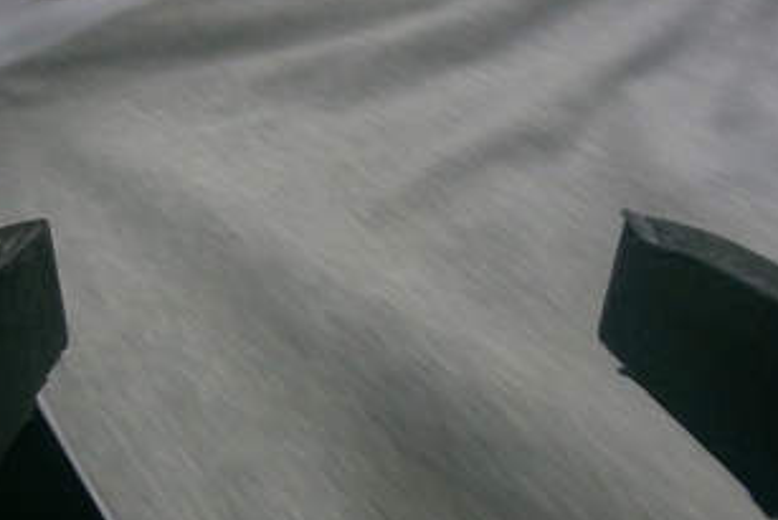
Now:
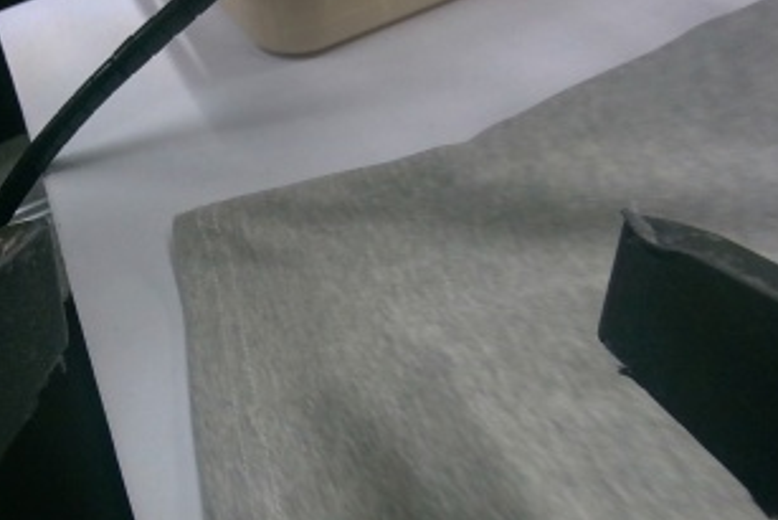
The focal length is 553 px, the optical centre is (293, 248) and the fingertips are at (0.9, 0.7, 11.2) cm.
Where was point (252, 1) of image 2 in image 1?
out of view
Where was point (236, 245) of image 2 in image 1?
[4, 96]
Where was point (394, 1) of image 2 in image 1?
out of view
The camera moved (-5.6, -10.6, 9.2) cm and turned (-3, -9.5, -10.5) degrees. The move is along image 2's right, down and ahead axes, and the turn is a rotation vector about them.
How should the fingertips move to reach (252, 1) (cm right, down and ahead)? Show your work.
Match in image 1: out of view, so can't triangulate
Depth by eye ≈ 24.6 cm
Right of the camera = (x - centre x) * depth / focal length = (252 - 293) * 24.6 / 553 = -1.8 cm
Down from the camera = (y - centre y) * depth / focal length = (1 - 248) * 24.6 / 553 = -11.0 cm
From the fingertips = (right, down, depth) - fingertips = (-1.8, -11.0, 24.6) - (0.9, 0.7, 11.2) = (-2.7, -11.7, 13.4) cm
Between the fingers? no
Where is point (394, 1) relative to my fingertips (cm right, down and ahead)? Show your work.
Match in image 1: out of view, so can't triangulate
Depth by eye ≈ 25.6 cm
Right of the camera = (x - centre x) * depth / focal length = (394 - 293) * 25.6 / 553 = 4.7 cm
Down from the camera = (y - centre y) * depth / focal length = (1 - 248) * 25.6 / 553 = -11.4 cm
From the fingertips = (right, down, depth) - fingertips = (4.7, -11.4, 25.6) - (0.9, 0.7, 11.2) = (3.8, -12.1, 14.4) cm
Between the fingers? no
